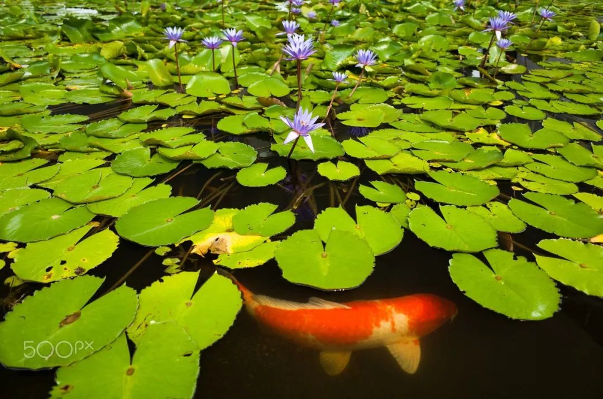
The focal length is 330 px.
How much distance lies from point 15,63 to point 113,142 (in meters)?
2.10

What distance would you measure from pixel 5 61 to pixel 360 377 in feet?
14.1

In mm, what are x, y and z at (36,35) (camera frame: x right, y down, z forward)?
(-3351, -2072, 4199)

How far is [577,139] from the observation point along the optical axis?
215 centimetres

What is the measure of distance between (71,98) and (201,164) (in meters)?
1.53

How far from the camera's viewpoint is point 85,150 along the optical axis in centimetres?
195

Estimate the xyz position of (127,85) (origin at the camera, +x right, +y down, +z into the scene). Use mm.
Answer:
(-1434, -936, 2734)

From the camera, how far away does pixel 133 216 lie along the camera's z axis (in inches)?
55.7

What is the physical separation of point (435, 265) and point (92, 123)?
2.24 meters

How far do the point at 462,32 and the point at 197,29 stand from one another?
363 centimetres

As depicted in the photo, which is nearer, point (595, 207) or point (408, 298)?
point (408, 298)

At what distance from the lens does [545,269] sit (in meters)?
1.23

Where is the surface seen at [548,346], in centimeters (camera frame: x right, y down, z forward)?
(77, 46, 104)

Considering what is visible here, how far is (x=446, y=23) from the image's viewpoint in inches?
203

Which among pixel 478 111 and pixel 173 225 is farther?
pixel 478 111

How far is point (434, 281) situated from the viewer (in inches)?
49.4

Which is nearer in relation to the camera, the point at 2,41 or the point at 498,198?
the point at 498,198

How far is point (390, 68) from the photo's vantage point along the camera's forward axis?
3.16 metres

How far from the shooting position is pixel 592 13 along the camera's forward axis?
20.4ft

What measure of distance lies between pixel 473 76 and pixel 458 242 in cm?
259

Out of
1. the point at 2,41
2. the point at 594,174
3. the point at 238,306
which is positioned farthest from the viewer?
the point at 2,41

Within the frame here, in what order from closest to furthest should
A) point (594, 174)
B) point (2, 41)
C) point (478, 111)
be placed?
point (594, 174), point (478, 111), point (2, 41)

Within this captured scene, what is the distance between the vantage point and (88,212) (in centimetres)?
147
